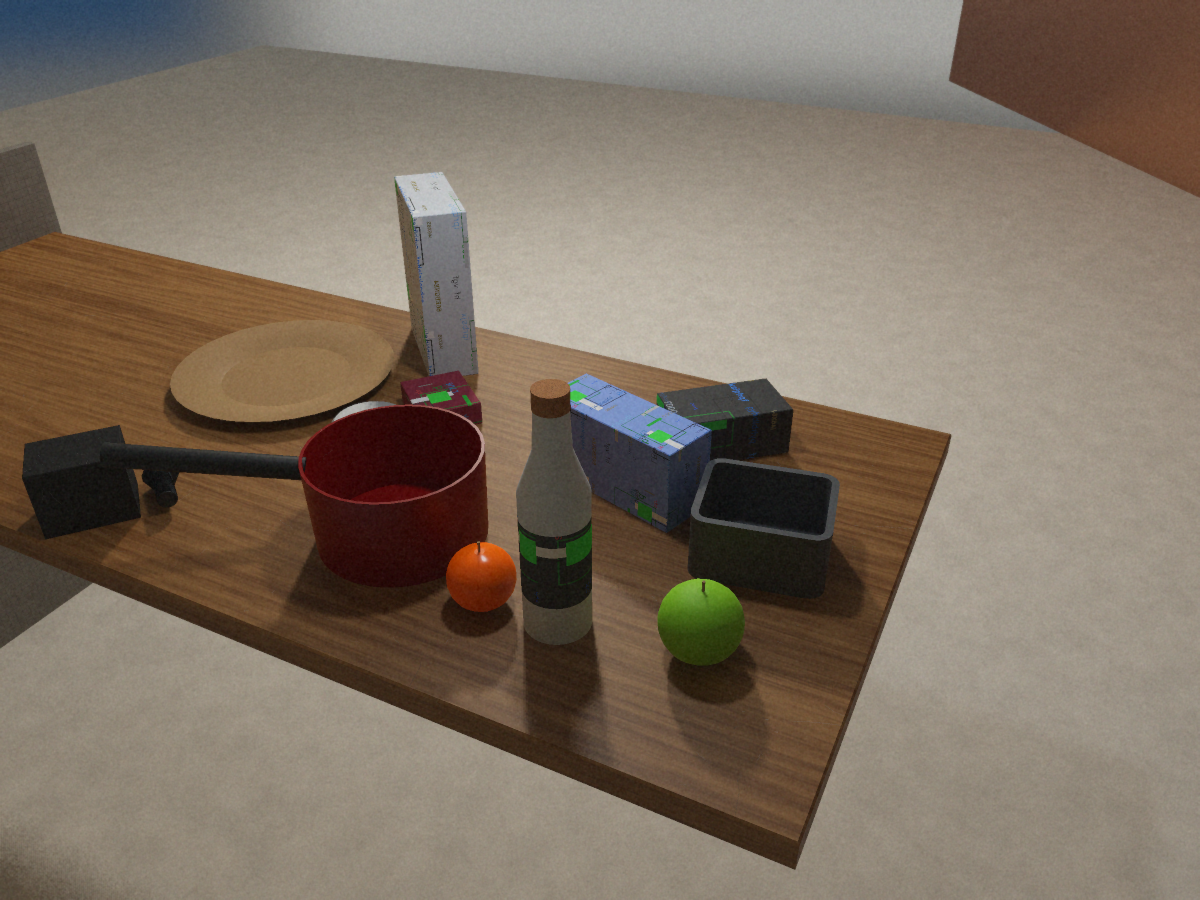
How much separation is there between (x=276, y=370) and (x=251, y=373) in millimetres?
30

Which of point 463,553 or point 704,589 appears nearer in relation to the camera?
point 704,589

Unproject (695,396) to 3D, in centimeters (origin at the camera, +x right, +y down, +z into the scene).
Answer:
(10.4, -5.8, 108.1)

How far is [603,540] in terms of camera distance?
95.7cm

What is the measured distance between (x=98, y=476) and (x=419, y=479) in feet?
1.00

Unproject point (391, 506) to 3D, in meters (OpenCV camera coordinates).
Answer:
(-0.179, 0.048, 0.848)

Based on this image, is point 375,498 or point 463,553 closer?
point 463,553

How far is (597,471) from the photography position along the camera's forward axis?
100.3 cm

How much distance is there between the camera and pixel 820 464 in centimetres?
106.8

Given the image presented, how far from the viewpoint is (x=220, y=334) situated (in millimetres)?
1338

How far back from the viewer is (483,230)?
353.5cm

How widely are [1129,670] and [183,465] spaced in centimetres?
157.9

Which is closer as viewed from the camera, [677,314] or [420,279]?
[420,279]

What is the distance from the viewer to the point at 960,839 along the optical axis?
143.4 centimetres

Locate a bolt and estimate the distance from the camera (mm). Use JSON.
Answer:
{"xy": [162, 486], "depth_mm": 993}

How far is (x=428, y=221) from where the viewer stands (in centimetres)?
112.1

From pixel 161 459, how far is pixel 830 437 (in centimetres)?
69.0

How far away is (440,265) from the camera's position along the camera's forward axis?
1153mm
